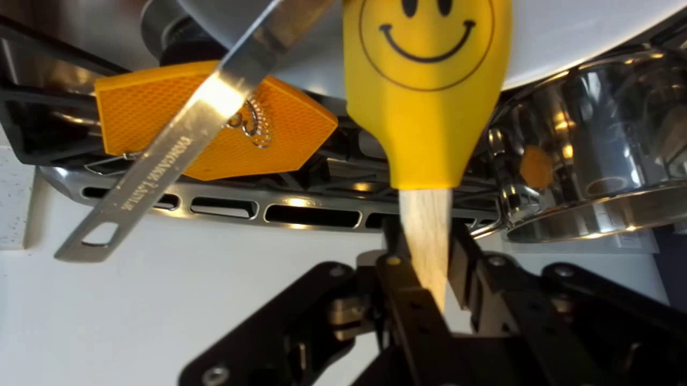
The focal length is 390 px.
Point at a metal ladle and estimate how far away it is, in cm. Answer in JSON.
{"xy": [161, 160], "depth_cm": 15.6}
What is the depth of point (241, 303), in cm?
48.3
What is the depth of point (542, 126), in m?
0.281
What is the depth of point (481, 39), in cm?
13.7
